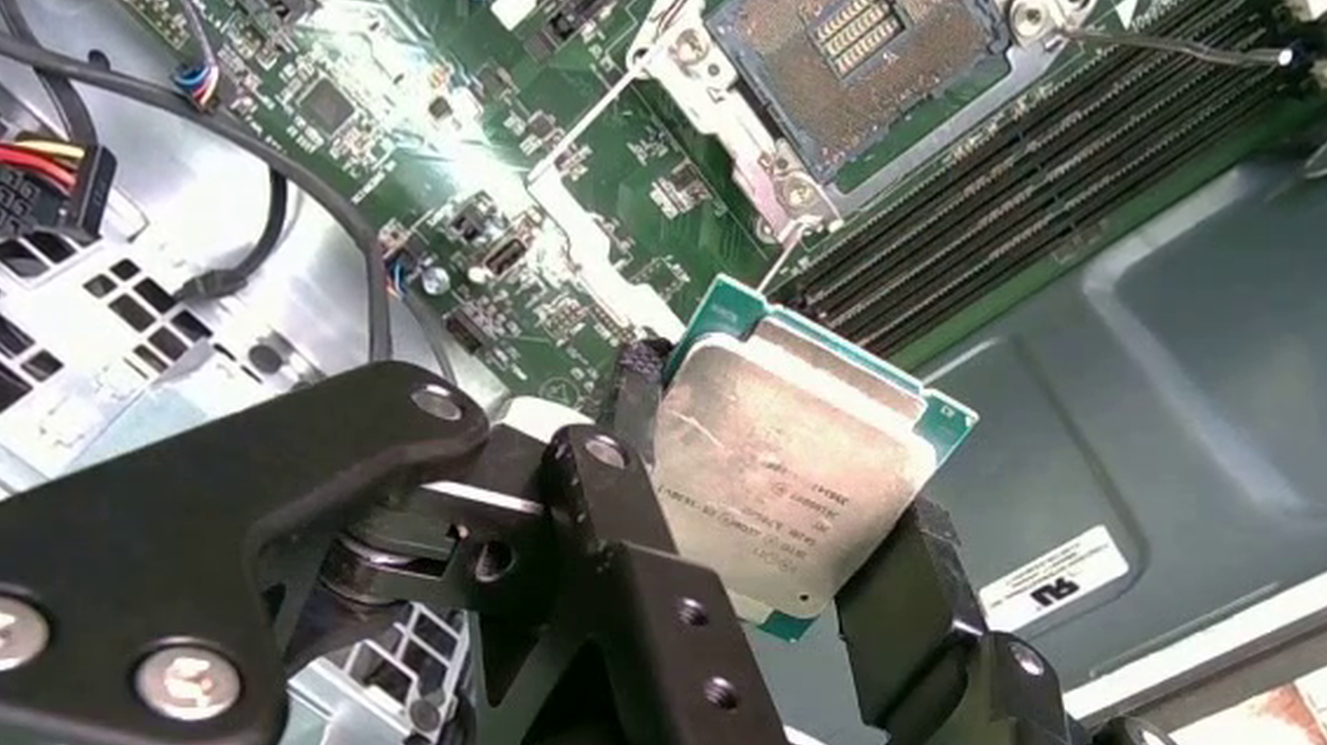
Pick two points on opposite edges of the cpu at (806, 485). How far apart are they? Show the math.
Actual size: about 4.2 cm
Opposite edges: (659, 404), (889, 531)
Apparent size = sqrt((889 - 659)^2 + (531 - 404)^2) = 263 px
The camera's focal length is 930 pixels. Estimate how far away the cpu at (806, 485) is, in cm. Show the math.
Depth = focal length * actual size / apparent size = 930 * 4.2 / 263 = 14.9 cm
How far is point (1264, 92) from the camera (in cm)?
23.8
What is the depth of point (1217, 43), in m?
0.232
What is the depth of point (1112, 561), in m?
0.188
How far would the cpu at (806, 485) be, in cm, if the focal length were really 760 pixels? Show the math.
Depth = focal length * actual size / apparent size = 760 * 4.2 / 263 = 12.1 cm
